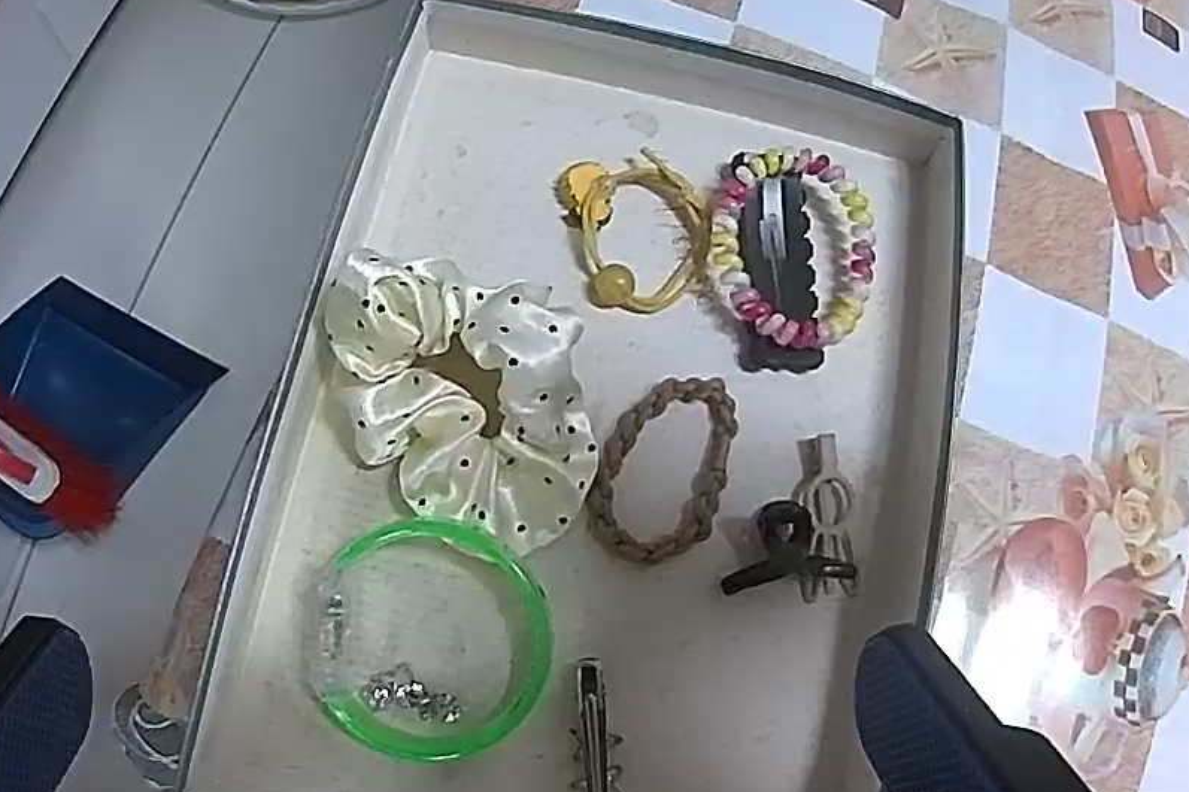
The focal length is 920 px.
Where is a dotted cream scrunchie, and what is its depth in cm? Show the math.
Pixel: (513, 464)
Edges: (337, 366), (595, 439)
Apparent span = sqrt((595 - 337)^2 + (439 - 366)^2) = 268 px
Physical span ≈ 8.5 cm
Depth = focal length * physical span / apparent span = 920 * 8.5 / 268 = 29.2 cm
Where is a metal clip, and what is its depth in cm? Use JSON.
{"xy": [595, 740], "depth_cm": 26.8}
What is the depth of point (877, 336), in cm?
31.1
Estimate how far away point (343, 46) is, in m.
1.038
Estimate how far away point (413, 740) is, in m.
0.268
